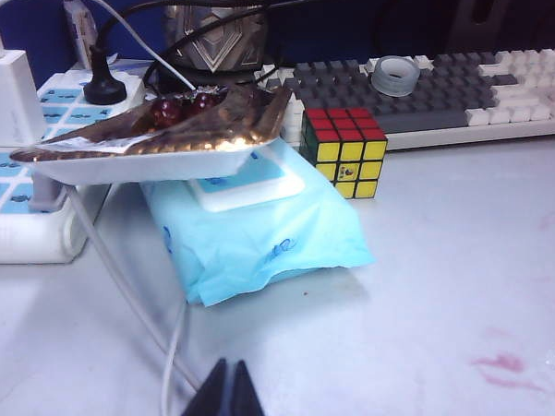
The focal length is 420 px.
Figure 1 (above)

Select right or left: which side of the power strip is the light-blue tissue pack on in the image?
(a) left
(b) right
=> b
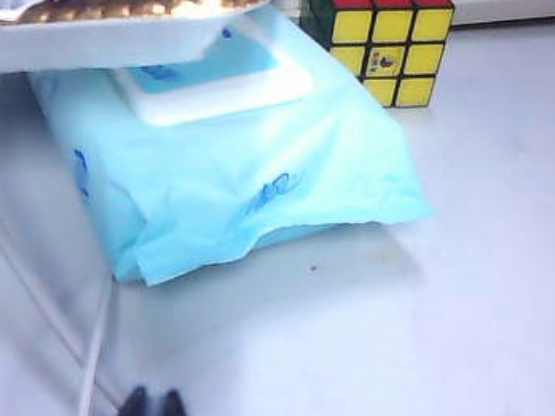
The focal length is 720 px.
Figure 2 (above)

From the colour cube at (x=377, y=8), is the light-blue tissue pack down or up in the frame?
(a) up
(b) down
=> b
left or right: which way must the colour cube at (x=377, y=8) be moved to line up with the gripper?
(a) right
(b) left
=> b
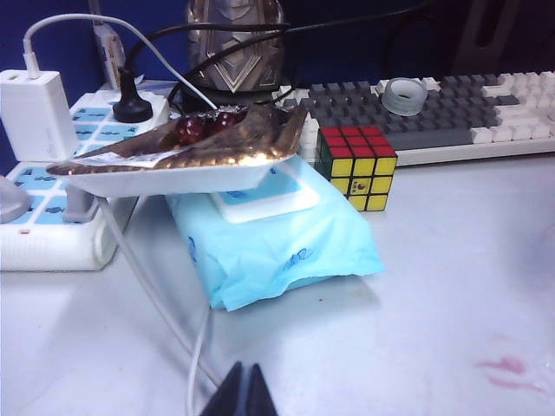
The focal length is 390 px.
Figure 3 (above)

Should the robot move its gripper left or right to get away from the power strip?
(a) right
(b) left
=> a
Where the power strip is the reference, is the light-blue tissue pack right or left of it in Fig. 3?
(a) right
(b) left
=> a
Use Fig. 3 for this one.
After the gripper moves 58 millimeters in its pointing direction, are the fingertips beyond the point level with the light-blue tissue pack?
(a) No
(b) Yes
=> a
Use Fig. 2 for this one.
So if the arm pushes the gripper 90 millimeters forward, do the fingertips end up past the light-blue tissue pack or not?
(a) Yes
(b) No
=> b
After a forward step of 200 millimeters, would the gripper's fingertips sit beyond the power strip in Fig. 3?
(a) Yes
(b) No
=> a
